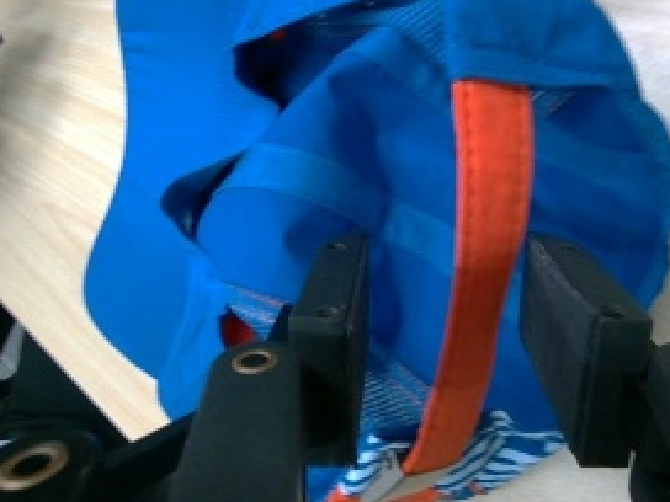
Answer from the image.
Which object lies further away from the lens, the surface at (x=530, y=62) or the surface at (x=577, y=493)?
The surface at (x=577, y=493) is the more distant one.

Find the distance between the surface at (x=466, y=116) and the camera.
4.1in or so.

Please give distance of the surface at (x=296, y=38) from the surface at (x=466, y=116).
4.4in or so.

